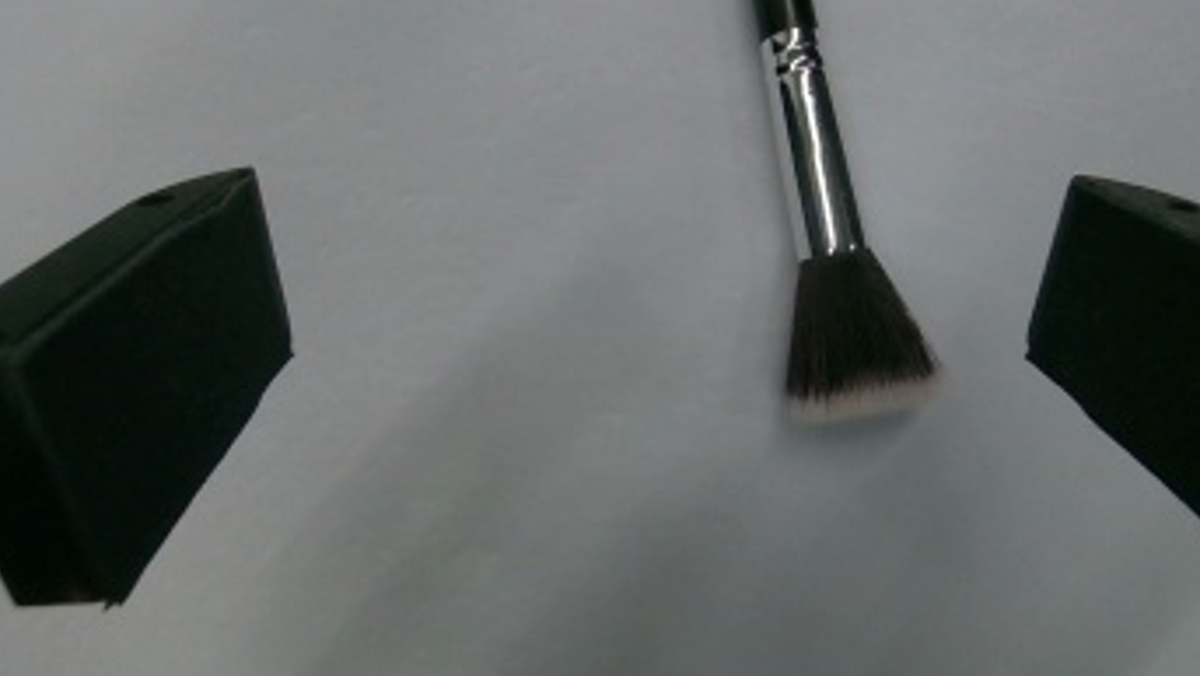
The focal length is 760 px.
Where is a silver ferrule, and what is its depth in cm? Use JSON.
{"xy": [813, 162], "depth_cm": 15.4}
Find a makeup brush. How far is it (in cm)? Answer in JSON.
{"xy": [858, 369], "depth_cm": 13.7}
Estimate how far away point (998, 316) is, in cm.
15.5
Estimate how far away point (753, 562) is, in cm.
15.1
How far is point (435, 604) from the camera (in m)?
0.15
